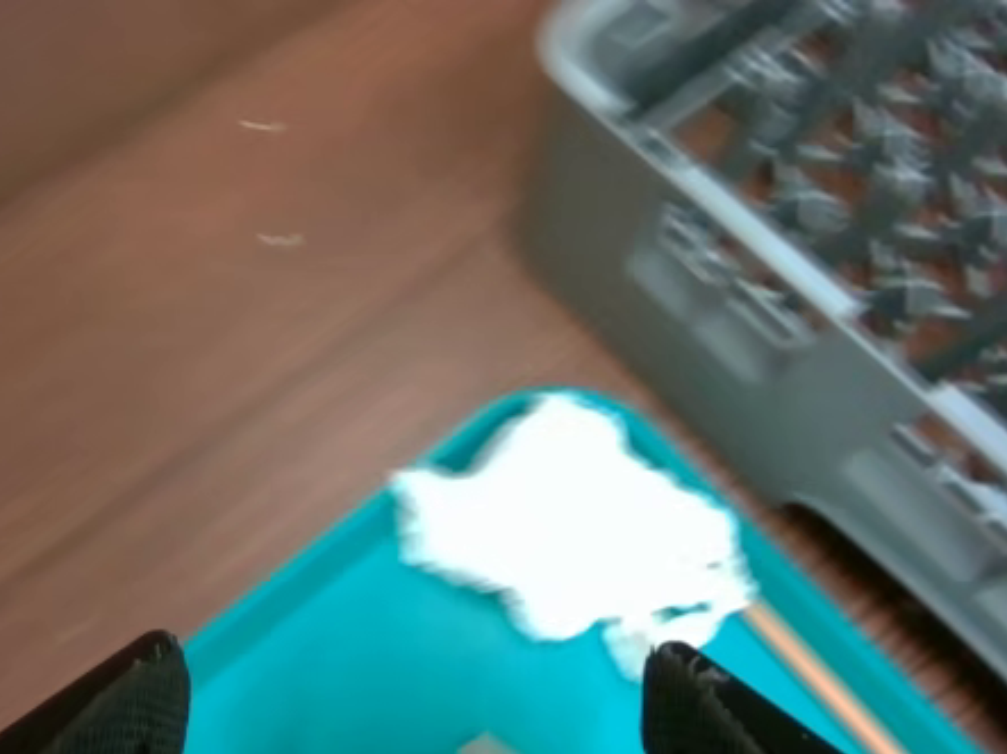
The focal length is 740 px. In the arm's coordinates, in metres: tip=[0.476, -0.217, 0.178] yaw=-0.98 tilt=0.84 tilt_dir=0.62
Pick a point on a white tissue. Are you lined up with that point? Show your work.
White tissue: pixel (564, 525)
Spot straight below the gripper: (430, 693)
Offset right in the picture ≈ 0.046 m
Offset up in the picture ≈ 0.054 m
Picture right, in the arm's axes = (cos(yaw), sin(yaw)) = (cos(-0.98), sin(-0.98)) = (0.557, -0.830)
Picture up, in the arm's axes = (-sin(yaw), cos(yaw)) = (0.830, 0.557)
Move = offset right * picture right + offset up * picture up = 0.046 * (0.557, -0.830) + 0.054 * (0.830, 0.557) = (0.070, -0.008) m
Goal = tip + move = (0.476, -0.217) + (0.070, -0.008) = (0.546, -0.225) m
Length of the move = sqrt(0.070^2 + (-0.008)^2) = 0.070 m
Lined up (within 0.02 m)? 0.070 >= 0.02, so no
